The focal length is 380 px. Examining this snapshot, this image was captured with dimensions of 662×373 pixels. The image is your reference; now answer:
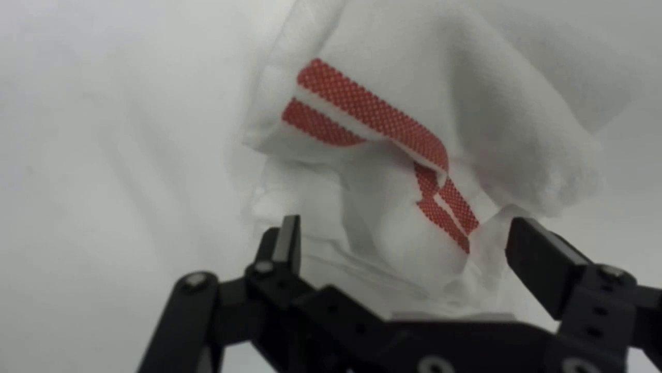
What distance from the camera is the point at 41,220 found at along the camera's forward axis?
233 mm

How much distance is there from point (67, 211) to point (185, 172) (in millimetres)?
81

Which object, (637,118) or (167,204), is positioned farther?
(167,204)

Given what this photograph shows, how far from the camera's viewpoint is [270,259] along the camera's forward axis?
0.125 m

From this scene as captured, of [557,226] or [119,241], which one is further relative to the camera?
[119,241]

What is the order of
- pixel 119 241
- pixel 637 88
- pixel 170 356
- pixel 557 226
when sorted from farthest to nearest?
pixel 119 241
pixel 557 226
pixel 637 88
pixel 170 356

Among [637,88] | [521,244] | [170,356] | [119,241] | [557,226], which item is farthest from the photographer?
[119,241]

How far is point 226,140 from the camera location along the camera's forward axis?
208 millimetres

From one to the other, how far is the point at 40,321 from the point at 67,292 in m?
0.036

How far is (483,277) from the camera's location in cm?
21.3

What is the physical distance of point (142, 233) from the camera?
23.1cm

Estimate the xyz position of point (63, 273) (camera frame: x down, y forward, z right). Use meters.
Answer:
(0.055, 0.245, -0.173)

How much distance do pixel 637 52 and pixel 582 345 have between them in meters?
0.166

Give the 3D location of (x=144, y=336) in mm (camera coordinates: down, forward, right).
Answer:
(100, 257, -127)

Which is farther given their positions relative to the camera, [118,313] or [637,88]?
[118,313]

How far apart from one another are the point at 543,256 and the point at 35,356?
13.05 inches

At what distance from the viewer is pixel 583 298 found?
0.097 meters

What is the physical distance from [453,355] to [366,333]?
0.78 inches

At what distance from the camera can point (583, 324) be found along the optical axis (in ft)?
0.286

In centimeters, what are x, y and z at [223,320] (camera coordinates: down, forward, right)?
(3.8, 11.1, -3.2)

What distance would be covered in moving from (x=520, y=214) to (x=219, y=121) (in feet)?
0.543

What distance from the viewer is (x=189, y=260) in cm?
23.5

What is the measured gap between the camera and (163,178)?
0.218 m
